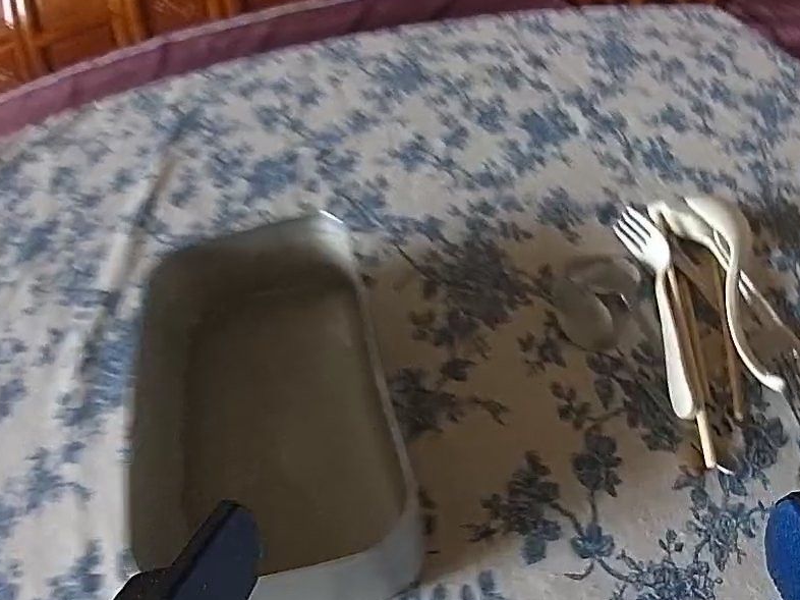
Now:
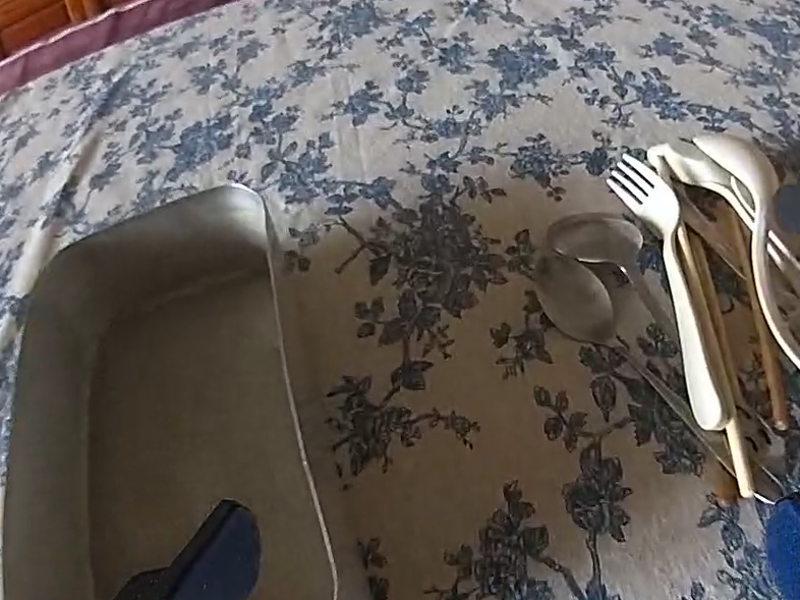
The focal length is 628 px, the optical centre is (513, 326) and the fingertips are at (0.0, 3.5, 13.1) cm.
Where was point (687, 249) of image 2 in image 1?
[675, 285]
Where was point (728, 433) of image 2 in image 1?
[698, 421]
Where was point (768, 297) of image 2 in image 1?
[737, 325]
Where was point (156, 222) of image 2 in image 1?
[249, 240]
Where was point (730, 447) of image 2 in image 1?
[699, 432]
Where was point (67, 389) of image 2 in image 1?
[169, 366]
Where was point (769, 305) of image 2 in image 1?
[737, 330]
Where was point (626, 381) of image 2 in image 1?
[622, 382]
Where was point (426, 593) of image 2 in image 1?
[465, 527]
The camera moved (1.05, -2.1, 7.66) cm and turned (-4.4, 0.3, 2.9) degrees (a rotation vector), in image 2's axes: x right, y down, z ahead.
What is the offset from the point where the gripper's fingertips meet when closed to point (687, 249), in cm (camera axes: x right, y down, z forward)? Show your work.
Match in image 1: (675, 285)
Lens distortion: small
Without the rotation = (675, 285) rotated by (4.4, -0.3, -2.9) degrees = (669, 228)
Parallax in y = 228 - 249 = -21 px
Pixels from centre = 228 - 326 = -98 px
Depth = (focal length × move down - pixels from centre × move ahead) / parallax = (628 × (-2.1) - (-98) × 7.66) / (-21) = (-1318.8 - (-750.68)) / (-21) = -568.12 / (-21) = 27.1 cm
Right of the camera ≈ 7.8 cm
Down from the camera ≈ -3.5 cm
From the fingertips = (right, down, depth) - fingertips = (7.8, -3.5, 27.1) - (0.0, 3.5, 13.1) = (7.8, -7.0, 14.0) cm
Between the fingers? no
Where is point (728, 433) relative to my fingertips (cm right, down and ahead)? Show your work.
Match in image 1: (698, 421)
Lens distortion: small
Without the rotation = (698, 421) rotated by (4.4, -0.3, -2.9) degrees = (696, 363)
Parallax in y = 363 - 433 = -70 px
Pixels from centre = 363 - 326 = 37 px
Depth = (focal length × move down - pixels from centre × move ahead) / parallax = (628 × (-2.1) - 37 × 7.66) / (-70) = (-1318.8 - 283.42) / (-70) = -1602.22 / (-70) = 22.9 cm
Right of the camera ≈ 8.3 cm
Down from the camera ≈ 4.1 cm
From the fingertips = (right, down, depth) - fingertips = (8.3, 4.1, 22.9) - (0.0, 3.5, 13.1) = (8.3, 0.6, 9.8) cm
Between the fingers? no
